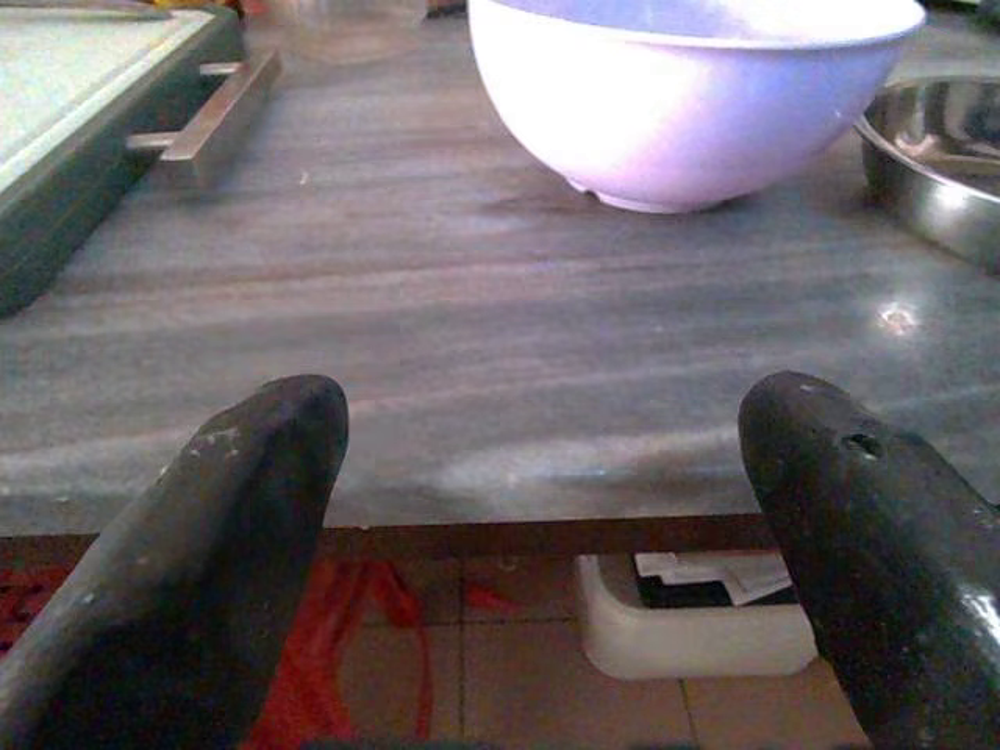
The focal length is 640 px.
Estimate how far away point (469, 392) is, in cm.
14.9
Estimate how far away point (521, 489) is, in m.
0.13
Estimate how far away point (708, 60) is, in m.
0.15
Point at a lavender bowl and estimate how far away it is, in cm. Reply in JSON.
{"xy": [686, 92], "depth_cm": 15.7}
